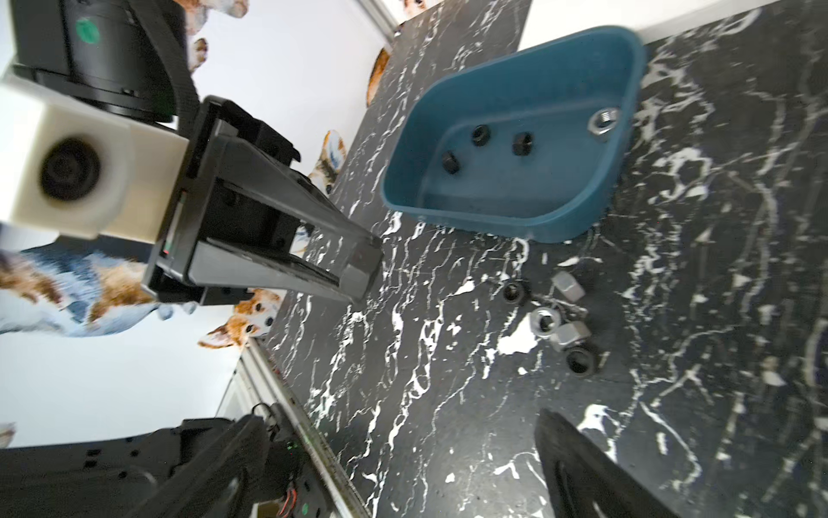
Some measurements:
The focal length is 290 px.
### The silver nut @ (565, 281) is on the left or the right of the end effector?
My answer: right.

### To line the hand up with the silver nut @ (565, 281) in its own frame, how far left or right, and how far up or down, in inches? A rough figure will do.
Move 5 inches to the right and 1 inch down.

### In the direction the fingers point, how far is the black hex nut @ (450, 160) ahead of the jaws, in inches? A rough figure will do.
Looks like 12 inches.

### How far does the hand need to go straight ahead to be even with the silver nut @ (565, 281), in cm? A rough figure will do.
It's 13 centimeters.

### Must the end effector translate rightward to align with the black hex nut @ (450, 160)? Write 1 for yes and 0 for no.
1

